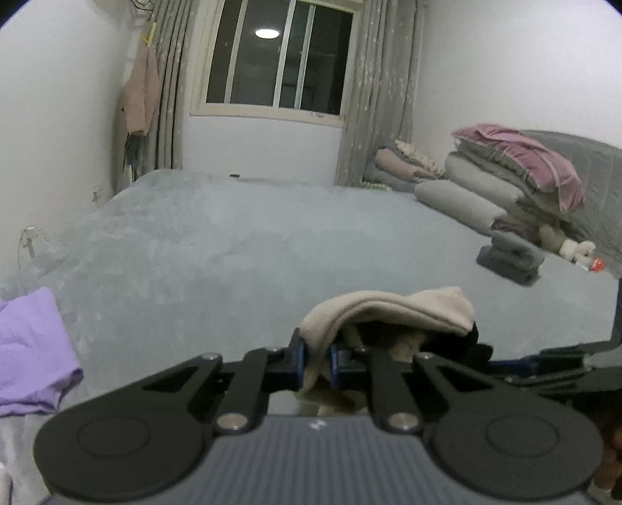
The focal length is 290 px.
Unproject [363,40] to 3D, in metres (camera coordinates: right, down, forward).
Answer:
(0.407, -2.044, 2.008)

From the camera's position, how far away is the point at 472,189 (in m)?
1.18

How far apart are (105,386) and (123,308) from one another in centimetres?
13.2

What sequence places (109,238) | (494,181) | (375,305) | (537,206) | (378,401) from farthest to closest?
1. (494,181)
2. (537,206)
3. (109,238)
4. (375,305)
5. (378,401)

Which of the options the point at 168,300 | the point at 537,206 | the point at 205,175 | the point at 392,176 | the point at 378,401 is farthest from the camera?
the point at 392,176

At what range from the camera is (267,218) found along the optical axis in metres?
0.74

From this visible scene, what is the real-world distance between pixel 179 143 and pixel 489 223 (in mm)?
2228

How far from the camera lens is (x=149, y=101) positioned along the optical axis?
5.289 feet

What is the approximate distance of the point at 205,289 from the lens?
1.244 feet

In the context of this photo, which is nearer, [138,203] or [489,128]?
[138,203]

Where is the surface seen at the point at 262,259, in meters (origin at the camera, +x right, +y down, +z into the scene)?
(-0.100, -0.011, 0.506)

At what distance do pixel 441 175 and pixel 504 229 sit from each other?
1167 millimetres

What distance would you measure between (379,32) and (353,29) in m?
0.29

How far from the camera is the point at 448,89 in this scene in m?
2.01

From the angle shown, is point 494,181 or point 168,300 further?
point 494,181

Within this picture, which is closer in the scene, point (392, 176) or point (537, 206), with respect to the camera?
point (537, 206)

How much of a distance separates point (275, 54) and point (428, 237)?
2371 mm

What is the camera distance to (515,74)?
4.386ft

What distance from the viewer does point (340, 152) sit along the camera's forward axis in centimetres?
249.6

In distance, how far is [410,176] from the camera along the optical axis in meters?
2.01

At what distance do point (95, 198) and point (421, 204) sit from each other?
2.15 metres

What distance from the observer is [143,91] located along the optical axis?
1523mm

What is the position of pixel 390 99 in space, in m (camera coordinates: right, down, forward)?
(0.673, -1.561, 2.337)
